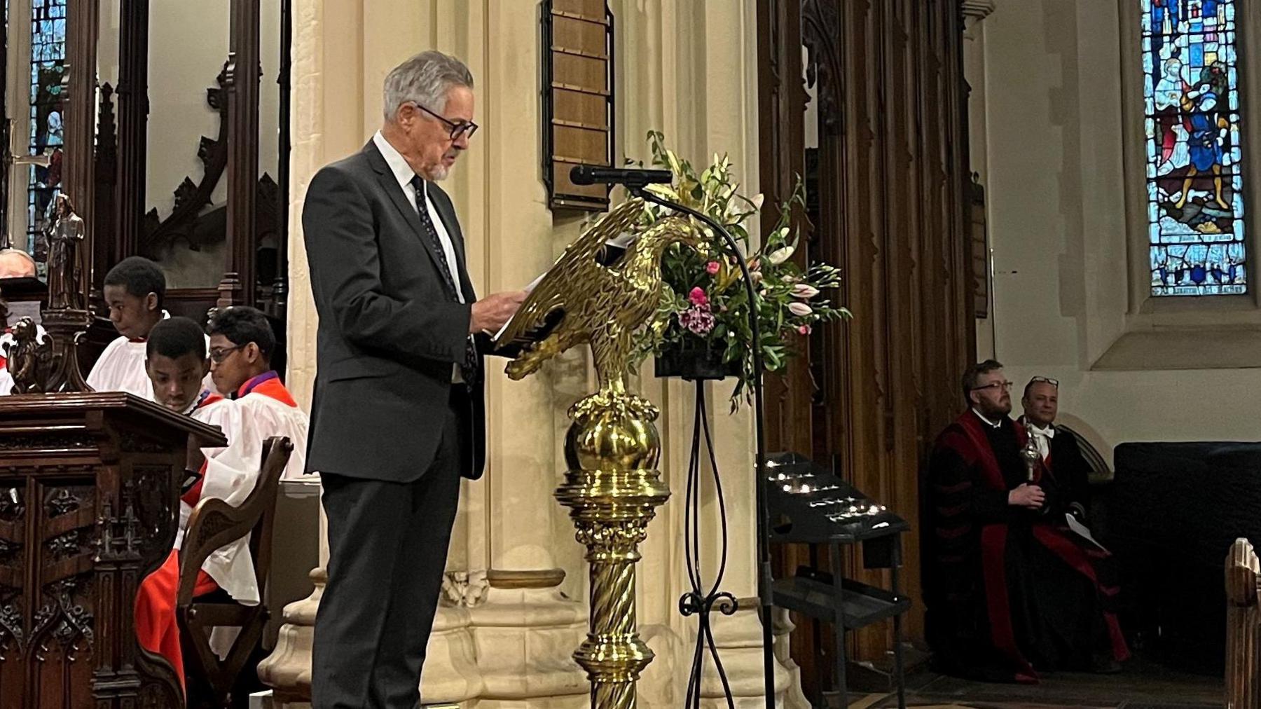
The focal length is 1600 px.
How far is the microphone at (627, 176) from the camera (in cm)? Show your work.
Edge pixels: (568, 174), (672, 180)
Actual size parallel to the image plane ≈ 24.1 cm
Size in pixels = sqrt((672 - 568)^2 + (180 - 174)^2) = 104 px
Depth = focal length * actual size / size in pixels = 1600 * 24.1 / 104 = 370.8 cm
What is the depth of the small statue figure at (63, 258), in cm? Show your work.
Edge pixels: (66, 193), (65, 310)
Actual size parallel to the image plane ≈ 33.9 cm
Size in pixels = sqrt((66 - 65)^2 + (310 - 193)^2) = 117 px
Depth = focal length * actual size / size in pixels = 1600 * 33.9 / 117 = 463.6 cm
